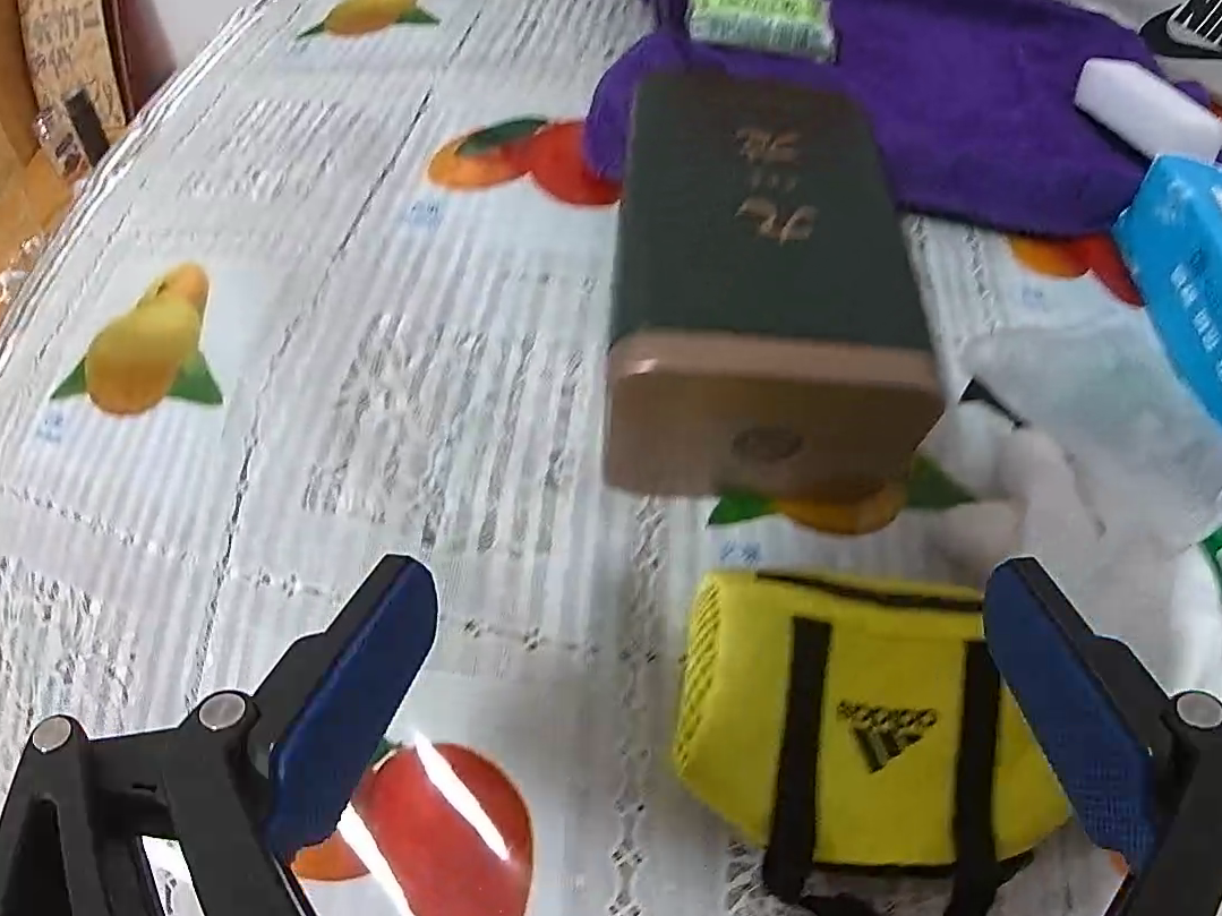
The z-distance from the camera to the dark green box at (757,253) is one hundred sixty-seven millimetres.
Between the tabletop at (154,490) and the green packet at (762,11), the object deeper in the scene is the green packet.
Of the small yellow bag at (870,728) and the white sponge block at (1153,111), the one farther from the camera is the white sponge block.
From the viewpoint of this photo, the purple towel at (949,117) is three hundred twenty-four millimetres away.
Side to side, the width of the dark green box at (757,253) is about seventy-six millimetres.
